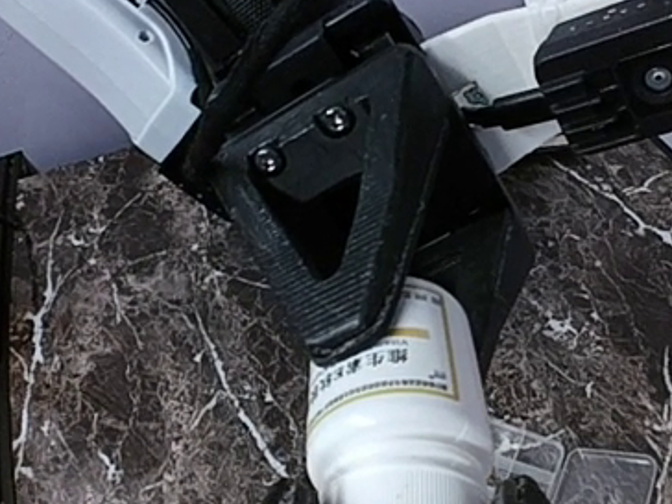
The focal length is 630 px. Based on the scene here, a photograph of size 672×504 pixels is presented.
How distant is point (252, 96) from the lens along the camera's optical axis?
6.80 inches

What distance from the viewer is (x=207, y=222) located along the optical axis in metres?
0.616

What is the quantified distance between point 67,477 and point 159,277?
0.666 ft

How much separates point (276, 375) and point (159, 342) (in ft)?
0.352

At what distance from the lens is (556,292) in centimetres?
52.7

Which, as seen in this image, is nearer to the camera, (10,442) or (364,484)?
(364,484)

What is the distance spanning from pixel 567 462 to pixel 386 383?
37.8 cm

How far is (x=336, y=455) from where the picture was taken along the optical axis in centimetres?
10.1

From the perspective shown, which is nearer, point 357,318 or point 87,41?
point 357,318

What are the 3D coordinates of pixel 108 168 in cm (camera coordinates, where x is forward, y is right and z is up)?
(68.2, -25.9, 8.9)

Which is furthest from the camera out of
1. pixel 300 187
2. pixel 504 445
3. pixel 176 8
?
pixel 504 445

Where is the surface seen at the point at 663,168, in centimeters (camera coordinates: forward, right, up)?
(61.8, 35.5, 8.5)

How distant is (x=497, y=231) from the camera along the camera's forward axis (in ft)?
0.569

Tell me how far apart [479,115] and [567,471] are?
332 millimetres

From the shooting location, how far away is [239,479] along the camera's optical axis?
0.438 meters

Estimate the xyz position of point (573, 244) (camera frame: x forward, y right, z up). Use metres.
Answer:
(0.560, 0.220, 0.004)

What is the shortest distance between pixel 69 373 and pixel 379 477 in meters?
0.478

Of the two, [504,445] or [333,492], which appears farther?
[504,445]

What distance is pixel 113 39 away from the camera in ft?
0.856

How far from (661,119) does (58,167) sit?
2.236ft

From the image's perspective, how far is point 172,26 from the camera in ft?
0.873

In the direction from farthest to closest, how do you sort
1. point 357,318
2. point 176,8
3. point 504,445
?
point 504,445 → point 176,8 → point 357,318

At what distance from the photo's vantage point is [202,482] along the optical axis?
43.8cm
